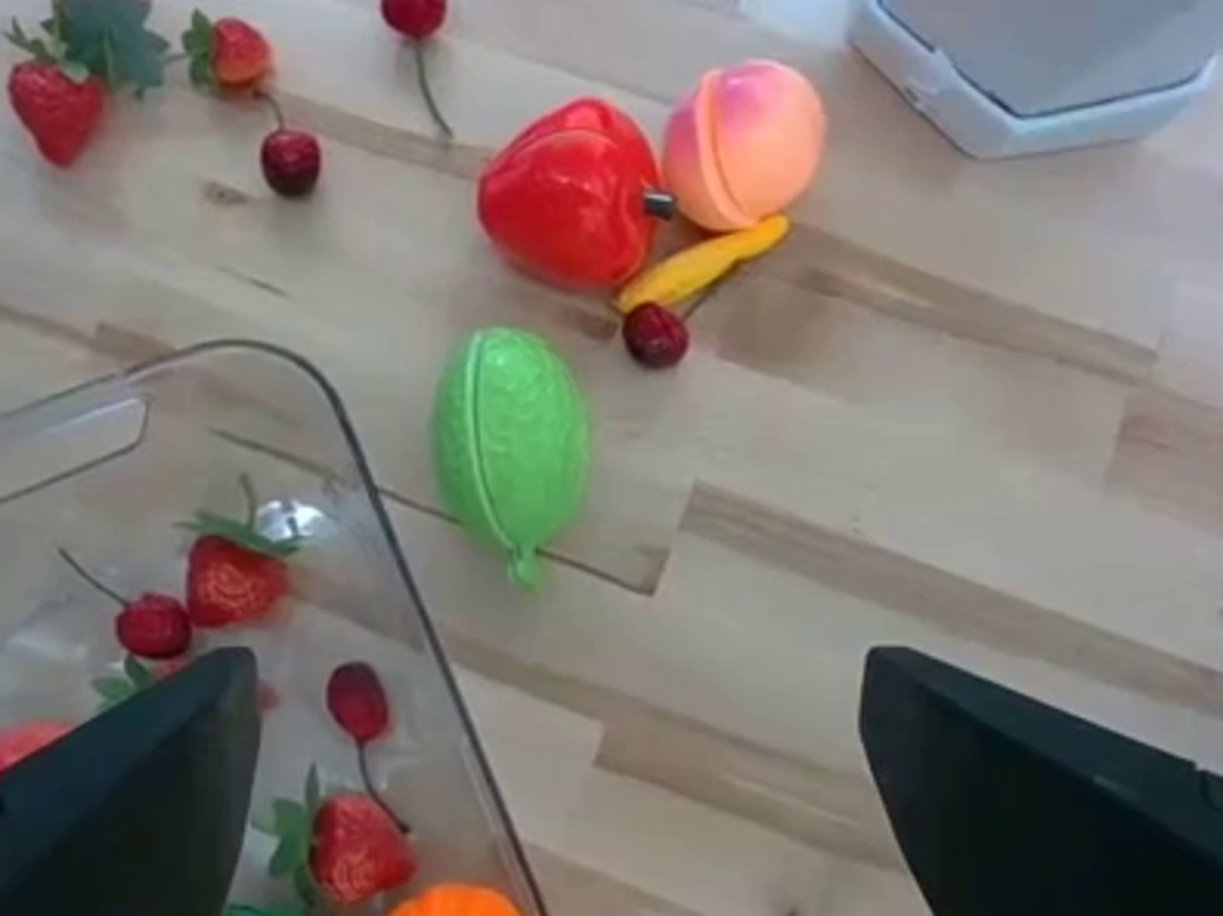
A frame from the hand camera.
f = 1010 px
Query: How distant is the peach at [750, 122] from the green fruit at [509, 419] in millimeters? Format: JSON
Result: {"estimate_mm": 129}
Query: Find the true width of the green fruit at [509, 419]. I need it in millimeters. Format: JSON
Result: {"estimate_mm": 47}
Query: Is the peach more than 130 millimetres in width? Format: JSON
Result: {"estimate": false}
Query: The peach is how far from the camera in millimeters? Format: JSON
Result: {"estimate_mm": 328}
